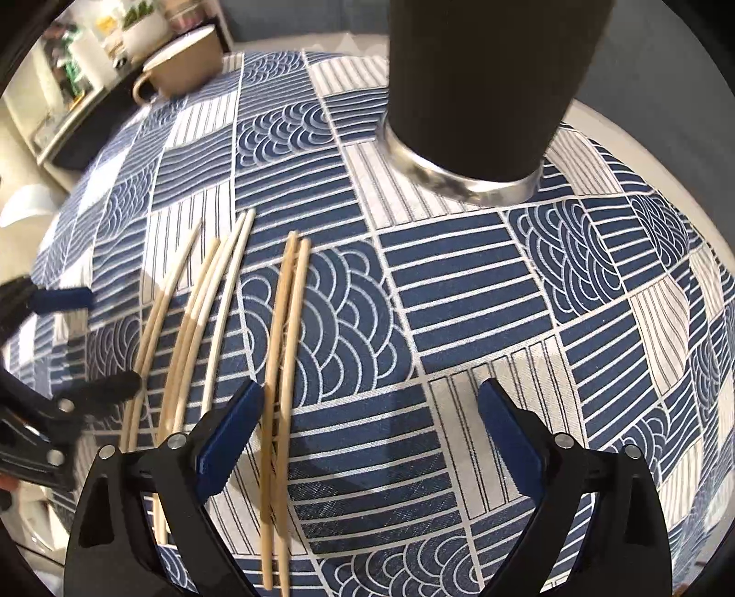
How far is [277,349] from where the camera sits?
0.123m

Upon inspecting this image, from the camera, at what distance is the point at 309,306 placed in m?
0.129

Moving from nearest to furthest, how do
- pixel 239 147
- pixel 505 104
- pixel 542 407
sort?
pixel 505 104 < pixel 542 407 < pixel 239 147

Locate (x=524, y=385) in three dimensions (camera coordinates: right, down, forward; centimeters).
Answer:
(7.4, 3.8, 11.3)

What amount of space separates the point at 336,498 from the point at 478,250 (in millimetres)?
137

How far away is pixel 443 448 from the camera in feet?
0.353

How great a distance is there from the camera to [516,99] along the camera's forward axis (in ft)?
0.274

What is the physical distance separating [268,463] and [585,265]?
19.9cm

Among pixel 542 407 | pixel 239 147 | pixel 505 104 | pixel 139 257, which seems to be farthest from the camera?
pixel 239 147

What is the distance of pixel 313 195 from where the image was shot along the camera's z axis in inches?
5.89

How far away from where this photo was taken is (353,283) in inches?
5.21

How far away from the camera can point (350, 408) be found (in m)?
0.115

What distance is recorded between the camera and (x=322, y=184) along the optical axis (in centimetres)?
15.2

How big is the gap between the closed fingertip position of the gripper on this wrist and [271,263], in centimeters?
7.6

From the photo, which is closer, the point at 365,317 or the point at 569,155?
the point at 365,317

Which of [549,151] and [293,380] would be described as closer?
[293,380]

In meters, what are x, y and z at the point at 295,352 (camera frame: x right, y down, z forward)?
(-0.032, 0.021, 0.123)

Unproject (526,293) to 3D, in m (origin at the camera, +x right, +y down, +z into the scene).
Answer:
(0.081, -0.006, 0.127)

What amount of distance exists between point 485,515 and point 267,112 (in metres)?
0.302

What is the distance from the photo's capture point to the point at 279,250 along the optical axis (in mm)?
140

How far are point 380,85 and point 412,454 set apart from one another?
0.865 feet

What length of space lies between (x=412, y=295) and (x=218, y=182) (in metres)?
0.147

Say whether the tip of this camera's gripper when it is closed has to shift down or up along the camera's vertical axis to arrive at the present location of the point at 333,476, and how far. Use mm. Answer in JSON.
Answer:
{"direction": "down", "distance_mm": 38}

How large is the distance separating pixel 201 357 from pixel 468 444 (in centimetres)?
13.3

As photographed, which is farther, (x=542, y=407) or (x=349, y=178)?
(x=349, y=178)

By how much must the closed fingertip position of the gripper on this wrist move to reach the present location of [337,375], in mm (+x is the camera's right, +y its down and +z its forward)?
(-14, -6, -9)

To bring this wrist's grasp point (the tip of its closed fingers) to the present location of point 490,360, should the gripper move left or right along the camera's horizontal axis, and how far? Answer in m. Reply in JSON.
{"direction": "right", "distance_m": 0.055}
